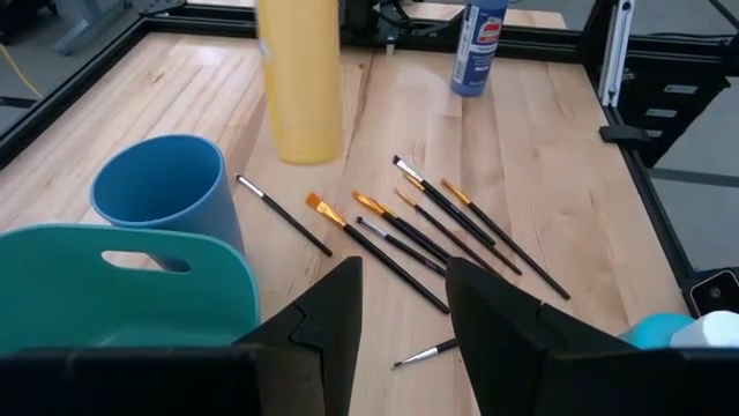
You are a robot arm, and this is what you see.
### Given the gripper's current pointing direction, how far ahead of the fingertips is the yellow bottle @ (x=298, y=23)? Measure in m.
~0.137 m

### if the hand moves 0.3 m straight ahead, does it still fall short of the blue bottle @ (x=476, y=47)
Write 1 for yes and 0 for no.
1

### How would the gripper need to translate, in its own coordinates, for its tips to touch the white cap? Measure in m.
0.127 m right, then 0.042 m down, then 0.028 m forward

### Could you work out how far sideways the hand has to go to line up with the blue bottle @ (x=476, y=47)? Measure in m.
0.119 m right

